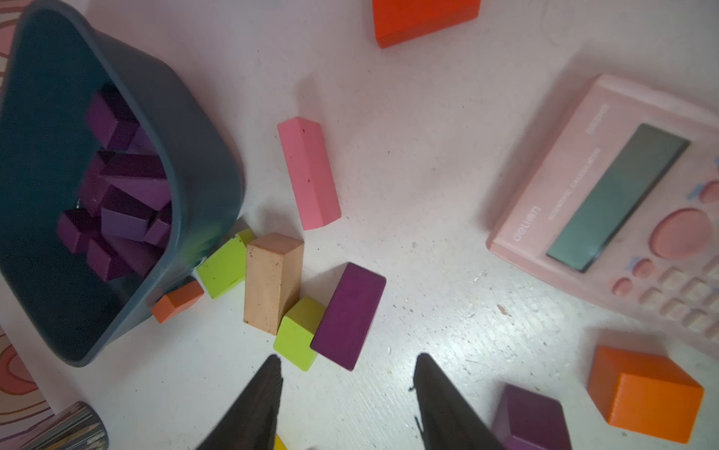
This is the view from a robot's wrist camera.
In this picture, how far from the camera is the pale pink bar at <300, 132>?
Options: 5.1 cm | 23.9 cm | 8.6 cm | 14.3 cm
14.3 cm
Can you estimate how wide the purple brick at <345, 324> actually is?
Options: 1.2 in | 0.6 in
1.2 in
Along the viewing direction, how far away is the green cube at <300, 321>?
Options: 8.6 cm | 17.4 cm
17.4 cm
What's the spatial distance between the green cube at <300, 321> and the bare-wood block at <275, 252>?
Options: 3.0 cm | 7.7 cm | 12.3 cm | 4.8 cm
4.8 cm
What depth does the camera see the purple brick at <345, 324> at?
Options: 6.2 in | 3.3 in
6.2 in
